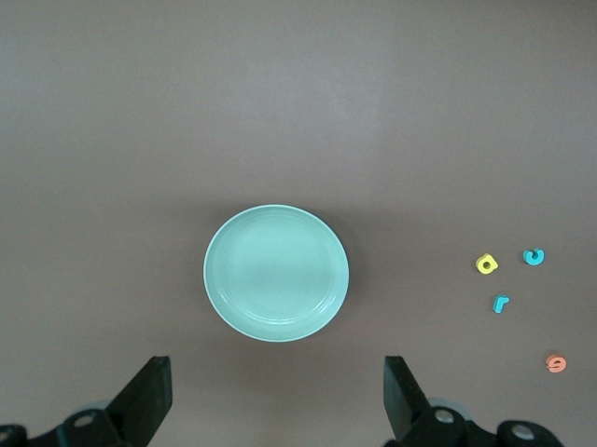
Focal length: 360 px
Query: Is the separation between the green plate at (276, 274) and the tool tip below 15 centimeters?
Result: no
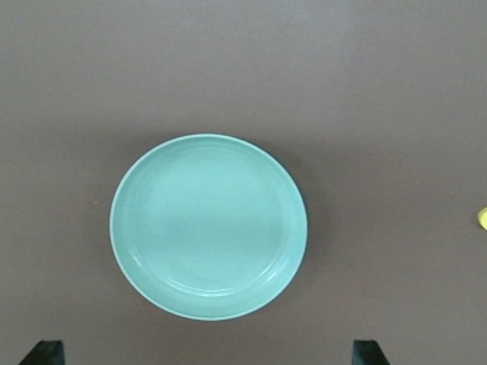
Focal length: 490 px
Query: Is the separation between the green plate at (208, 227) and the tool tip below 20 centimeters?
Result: no
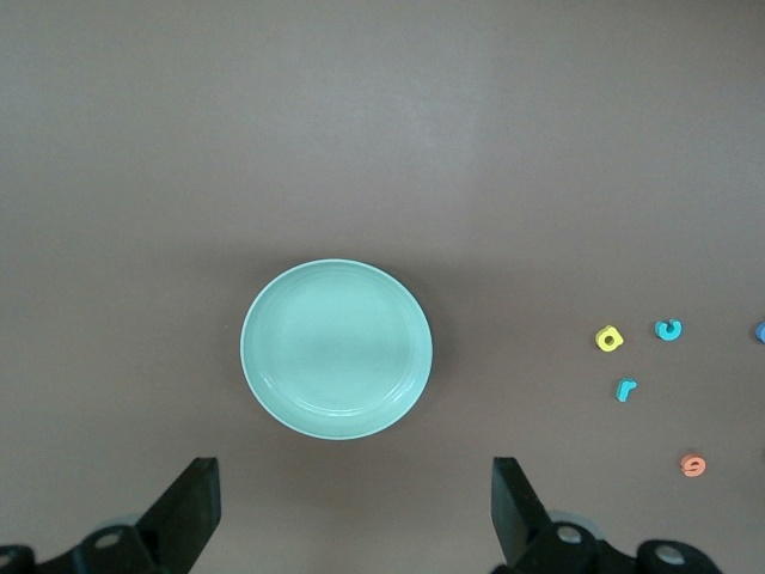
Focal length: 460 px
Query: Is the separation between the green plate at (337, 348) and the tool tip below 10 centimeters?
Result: no
